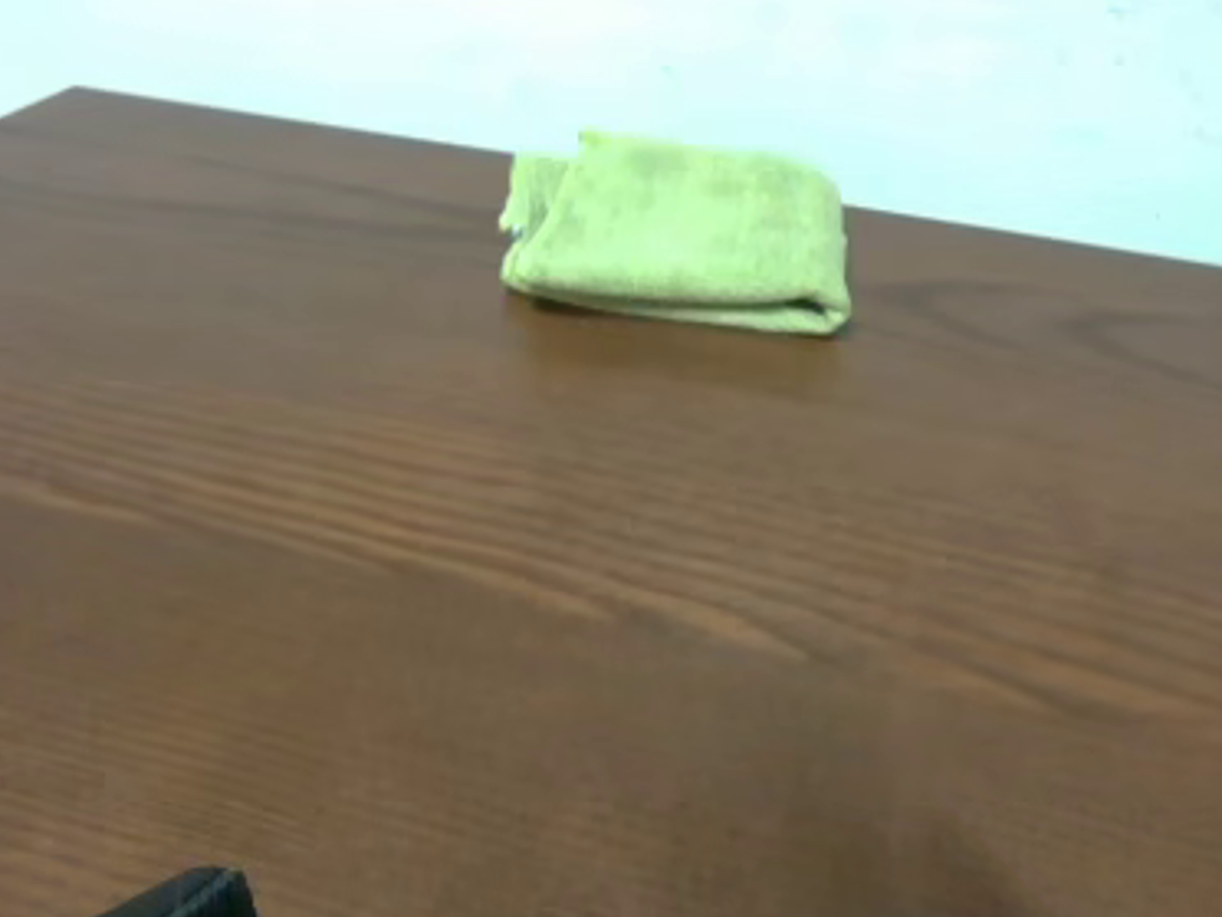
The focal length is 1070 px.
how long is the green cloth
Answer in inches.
Approx. 6.1 inches
